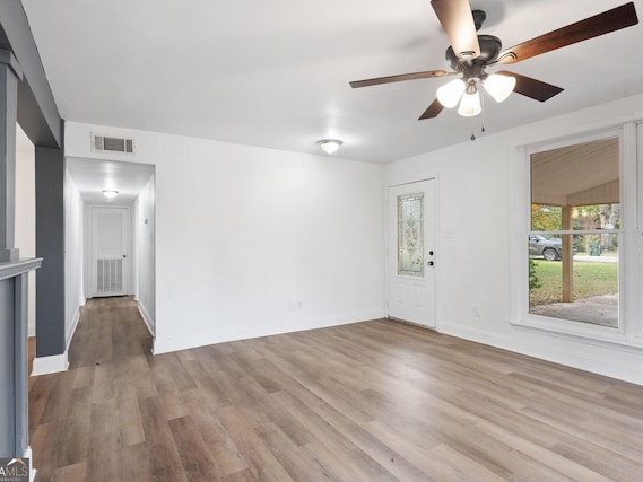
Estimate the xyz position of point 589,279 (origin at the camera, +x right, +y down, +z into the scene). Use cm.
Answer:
(265, 38, 369)

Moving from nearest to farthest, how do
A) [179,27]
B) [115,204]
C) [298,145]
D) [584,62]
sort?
[179,27], [584,62], [298,145], [115,204]

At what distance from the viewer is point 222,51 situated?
2.40m

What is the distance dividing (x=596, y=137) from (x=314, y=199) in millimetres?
3247

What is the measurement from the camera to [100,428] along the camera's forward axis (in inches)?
97.2

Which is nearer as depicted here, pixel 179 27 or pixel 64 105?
pixel 179 27

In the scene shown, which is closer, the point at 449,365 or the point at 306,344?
the point at 449,365

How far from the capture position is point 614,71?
2754 mm

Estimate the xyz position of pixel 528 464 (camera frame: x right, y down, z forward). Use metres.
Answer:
(1.15, 1.24, 2.06)

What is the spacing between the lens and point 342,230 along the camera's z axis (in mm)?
5530

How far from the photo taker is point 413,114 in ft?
11.9

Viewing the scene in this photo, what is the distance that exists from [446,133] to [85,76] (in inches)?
141

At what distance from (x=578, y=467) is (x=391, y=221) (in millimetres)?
4122

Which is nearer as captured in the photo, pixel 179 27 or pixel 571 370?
pixel 179 27

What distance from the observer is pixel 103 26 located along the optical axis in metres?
2.11

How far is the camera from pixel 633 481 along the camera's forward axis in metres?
1.92

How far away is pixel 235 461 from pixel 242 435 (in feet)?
0.91

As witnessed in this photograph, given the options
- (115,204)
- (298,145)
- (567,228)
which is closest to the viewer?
(567,228)

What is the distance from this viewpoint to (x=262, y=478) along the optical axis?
1.95 metres

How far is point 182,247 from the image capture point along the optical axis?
168 inches

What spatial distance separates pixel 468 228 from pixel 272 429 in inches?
133

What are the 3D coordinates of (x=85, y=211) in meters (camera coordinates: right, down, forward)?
(-5.25, -0.65, 8.16)

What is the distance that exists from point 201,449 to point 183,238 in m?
2.59
